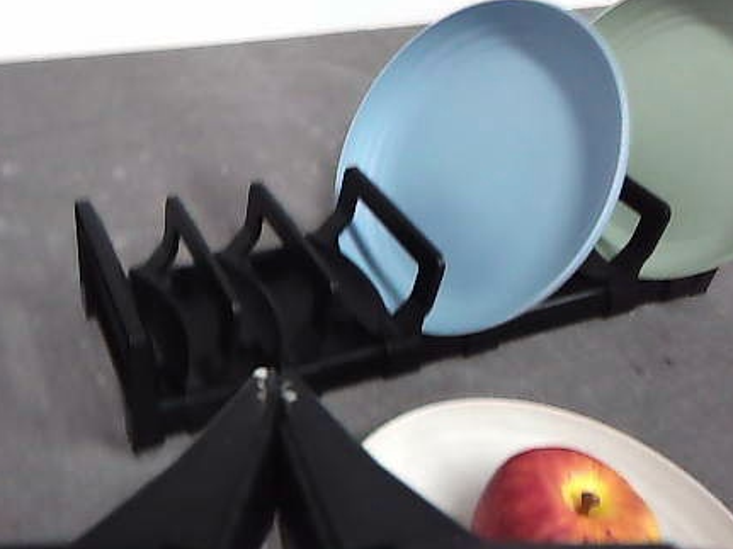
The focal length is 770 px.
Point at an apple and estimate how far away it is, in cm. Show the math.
Position in the image: (551, 493)
Edges: (482, 495), (638, 495)
Apparent size = 638 - 482 = 156 px
True size ≈ 6.1 cm
Depth = focal length · true size / apparent size = 770 · 6.1 / 156 = 30.1 cm
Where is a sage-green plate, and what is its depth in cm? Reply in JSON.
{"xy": [710, 51], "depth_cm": 50.3}
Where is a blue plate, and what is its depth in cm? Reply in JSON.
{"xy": [490, 128], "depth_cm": 46.4}
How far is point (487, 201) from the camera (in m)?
0.454
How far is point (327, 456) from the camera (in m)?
0.097
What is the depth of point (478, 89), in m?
0.476
